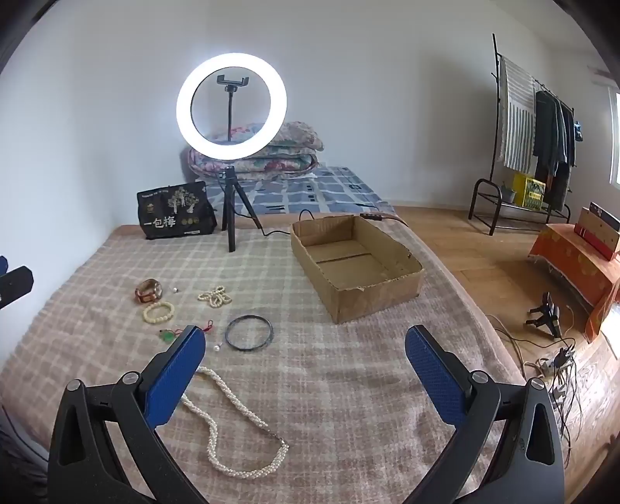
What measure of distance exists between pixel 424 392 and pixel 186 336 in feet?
0.890

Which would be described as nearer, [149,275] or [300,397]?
[300,397]

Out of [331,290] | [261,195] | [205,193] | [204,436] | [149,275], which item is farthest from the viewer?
[261,195]

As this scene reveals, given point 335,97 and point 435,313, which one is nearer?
point 435,313

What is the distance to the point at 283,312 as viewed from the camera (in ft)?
1.196

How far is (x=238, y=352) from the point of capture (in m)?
0.297

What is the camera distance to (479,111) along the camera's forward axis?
4.437 feet

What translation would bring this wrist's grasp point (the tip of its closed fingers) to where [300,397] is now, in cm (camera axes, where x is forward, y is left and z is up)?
(11.3, 0.6, -12.5)

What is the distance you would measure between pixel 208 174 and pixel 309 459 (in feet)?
4.340

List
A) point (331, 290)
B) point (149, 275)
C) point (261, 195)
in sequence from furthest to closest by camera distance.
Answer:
point (261, 195) > point (149, 275) > point (331, 290)

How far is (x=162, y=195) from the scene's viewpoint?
0.573 meters

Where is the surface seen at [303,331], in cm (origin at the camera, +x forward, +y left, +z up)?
(33.1, 0.1, -10.6)

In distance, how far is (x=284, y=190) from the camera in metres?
1.053

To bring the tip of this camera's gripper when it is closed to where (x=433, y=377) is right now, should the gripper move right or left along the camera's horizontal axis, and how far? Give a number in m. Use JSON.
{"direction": "right", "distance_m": 0.048}

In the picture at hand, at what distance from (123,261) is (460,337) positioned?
0.752 meters

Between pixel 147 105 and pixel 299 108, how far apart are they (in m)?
1.067

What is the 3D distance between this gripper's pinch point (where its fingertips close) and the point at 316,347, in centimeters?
19.7

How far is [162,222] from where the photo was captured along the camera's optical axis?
59.3 cm

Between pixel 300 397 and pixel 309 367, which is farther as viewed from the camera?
pixel 309 367

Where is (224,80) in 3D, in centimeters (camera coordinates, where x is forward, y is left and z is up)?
(39.9, 17.7, 39.4)

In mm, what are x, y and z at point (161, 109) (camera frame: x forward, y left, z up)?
(827, 691, 712)

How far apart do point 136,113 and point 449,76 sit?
213.3 centimetres

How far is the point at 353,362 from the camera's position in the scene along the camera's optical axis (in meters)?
0.283

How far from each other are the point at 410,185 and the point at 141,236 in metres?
1.865

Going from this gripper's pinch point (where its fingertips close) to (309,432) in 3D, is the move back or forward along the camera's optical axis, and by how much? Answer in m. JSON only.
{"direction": "forward", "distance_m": 0.074}

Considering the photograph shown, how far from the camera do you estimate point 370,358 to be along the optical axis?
286 mm

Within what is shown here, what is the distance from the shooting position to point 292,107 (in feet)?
4.766
